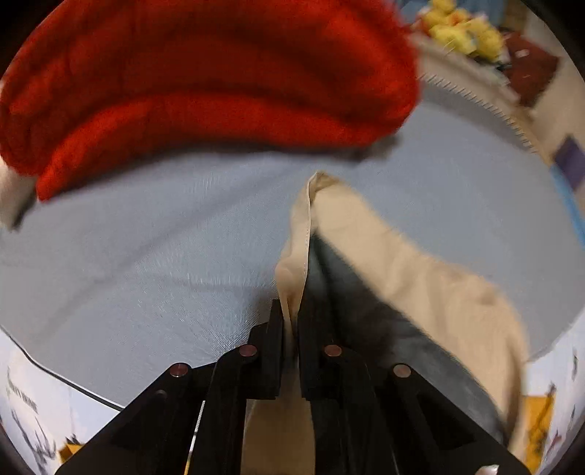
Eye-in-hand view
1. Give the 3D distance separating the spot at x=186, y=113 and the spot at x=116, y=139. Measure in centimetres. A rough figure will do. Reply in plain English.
Around 10 centimetres.
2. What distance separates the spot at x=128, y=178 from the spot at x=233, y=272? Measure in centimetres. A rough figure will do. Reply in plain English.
Roughly 20 centimetres.
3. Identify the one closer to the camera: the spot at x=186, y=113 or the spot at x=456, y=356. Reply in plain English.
That's the spot at x=456, y=356.
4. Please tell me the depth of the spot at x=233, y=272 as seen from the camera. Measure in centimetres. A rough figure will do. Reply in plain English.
Roughly 18 centimetres from the viewpoint.
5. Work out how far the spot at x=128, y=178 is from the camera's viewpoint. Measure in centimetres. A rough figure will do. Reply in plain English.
22 centimetres or so.
